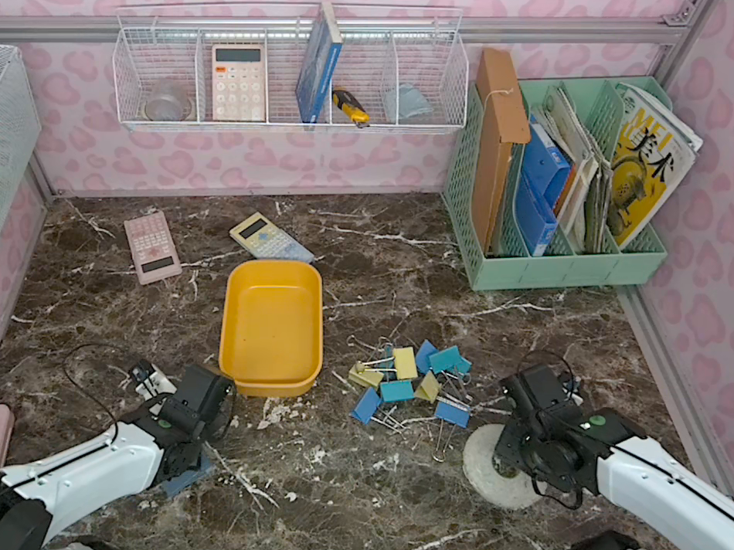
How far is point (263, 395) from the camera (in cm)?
93.7
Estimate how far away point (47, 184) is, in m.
1.234
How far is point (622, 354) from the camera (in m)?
0.982
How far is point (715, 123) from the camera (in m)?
0.947
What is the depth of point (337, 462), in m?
0.872
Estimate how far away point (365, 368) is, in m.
0.951
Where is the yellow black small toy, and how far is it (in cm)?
(343, 99), 98.0 cm
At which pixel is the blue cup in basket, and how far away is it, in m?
(405, 102), 1.034 m
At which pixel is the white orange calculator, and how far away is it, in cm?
(238, 87), 96.3 cm
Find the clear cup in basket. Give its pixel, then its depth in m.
(160, 108), 0.980 m
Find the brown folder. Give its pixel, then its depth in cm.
(501, 122), 85.5 cm
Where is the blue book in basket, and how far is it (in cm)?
(320, 63), 88.9 cm
